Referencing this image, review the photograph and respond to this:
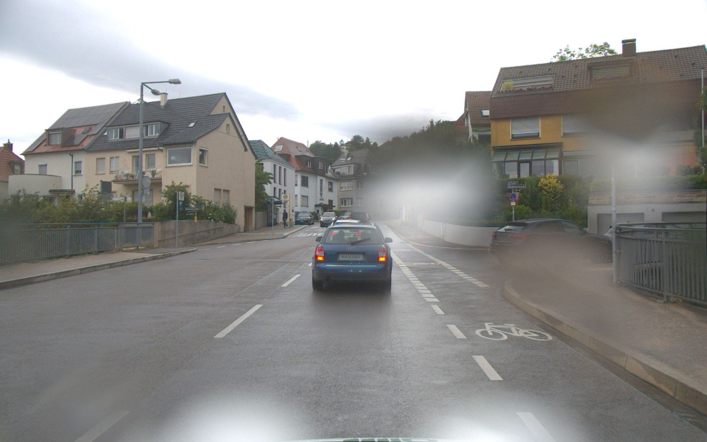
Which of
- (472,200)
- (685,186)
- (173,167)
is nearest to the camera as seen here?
(685,186)

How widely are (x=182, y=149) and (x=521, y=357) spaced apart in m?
44.9

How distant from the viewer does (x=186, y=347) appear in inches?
287

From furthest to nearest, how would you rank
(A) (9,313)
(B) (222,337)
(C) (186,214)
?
(C) (186,214) > (A) (9,313) > (B) (222,337)

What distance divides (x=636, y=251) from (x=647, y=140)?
2903 cm

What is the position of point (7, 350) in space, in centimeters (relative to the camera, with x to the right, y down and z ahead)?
(-429, 154, 726)

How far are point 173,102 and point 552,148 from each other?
3563cm

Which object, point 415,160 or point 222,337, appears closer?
point 222,337

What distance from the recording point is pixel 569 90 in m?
39.0

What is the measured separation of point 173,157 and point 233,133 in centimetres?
551

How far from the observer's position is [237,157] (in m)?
52.2

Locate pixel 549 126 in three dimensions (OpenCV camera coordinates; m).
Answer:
(12.56, -5.76, 39.34)

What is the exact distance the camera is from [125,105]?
58881mm

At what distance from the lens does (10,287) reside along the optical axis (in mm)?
13917

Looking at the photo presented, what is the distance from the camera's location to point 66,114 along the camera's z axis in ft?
202

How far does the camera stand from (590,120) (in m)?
38.5

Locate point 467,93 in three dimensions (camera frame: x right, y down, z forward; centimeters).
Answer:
(1133, -1233, 6208)

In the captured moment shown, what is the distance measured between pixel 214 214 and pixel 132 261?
23.9m

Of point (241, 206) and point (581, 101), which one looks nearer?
point (581, 101)

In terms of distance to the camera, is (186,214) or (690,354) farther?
(186,214)

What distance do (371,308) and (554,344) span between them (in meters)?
3.65

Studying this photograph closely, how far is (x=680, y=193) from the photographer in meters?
31.0

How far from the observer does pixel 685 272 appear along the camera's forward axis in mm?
9664
